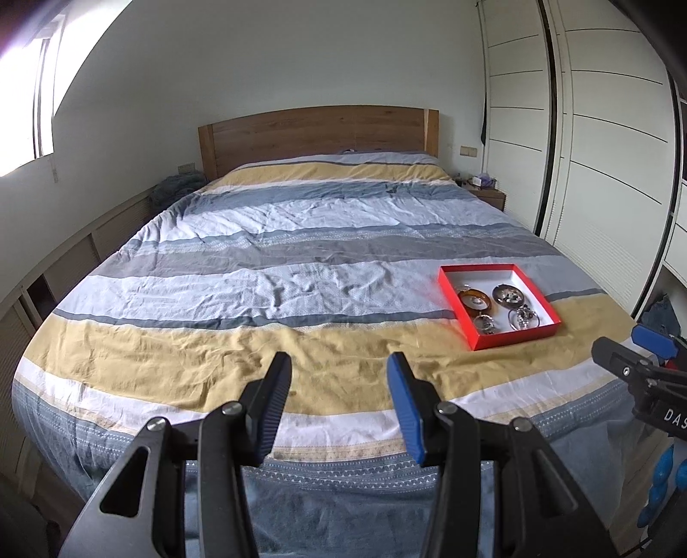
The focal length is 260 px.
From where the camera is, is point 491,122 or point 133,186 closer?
point 133,186

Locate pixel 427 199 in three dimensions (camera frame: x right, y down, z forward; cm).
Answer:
(40.2, -40.9, 111.2)

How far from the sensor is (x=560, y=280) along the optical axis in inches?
20.39

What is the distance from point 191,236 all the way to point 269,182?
29.62 inches

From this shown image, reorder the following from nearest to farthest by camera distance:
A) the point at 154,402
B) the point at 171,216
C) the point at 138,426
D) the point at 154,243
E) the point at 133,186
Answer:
the point at 138,426
the point at 154,402
the point at 154,243
the point at 171,216
the point at 133,186

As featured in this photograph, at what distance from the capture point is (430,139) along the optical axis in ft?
5.667

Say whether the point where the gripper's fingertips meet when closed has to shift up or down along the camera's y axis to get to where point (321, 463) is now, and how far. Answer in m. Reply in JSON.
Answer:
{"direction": "down", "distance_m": 0.158}

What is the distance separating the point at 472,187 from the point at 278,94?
163.2 cm

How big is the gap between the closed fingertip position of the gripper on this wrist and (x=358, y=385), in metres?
0.232

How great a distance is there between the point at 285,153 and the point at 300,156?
0.392ft

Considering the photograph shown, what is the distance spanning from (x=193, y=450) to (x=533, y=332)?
49.1 cm

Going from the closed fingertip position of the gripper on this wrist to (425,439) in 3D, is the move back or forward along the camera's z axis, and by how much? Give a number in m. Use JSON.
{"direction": "back", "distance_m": 0.065}

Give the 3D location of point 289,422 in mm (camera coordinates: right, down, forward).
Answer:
(-64, 168, 298)

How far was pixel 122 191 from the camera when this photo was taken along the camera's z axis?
1277 mm

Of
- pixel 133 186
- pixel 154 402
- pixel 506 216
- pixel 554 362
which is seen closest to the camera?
pixel 154 402

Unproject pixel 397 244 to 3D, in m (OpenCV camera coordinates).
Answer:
(0.156, -0.121, 0.695)

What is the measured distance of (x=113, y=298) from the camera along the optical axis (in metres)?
0.502

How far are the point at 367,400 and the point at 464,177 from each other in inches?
89.30

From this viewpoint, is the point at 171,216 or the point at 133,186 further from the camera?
the point at 133,186

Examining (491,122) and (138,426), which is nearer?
(138,426)

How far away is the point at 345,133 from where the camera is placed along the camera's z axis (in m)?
1.703

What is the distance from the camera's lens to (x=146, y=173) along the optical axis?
1503 millimetres

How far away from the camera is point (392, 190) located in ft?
3.973

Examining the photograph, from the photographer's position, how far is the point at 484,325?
0.425 meters

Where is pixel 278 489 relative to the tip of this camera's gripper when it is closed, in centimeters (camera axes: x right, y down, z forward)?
(-6.0, 16.1, 6.8)

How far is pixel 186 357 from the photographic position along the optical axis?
1.240 ft

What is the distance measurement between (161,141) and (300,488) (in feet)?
8.032
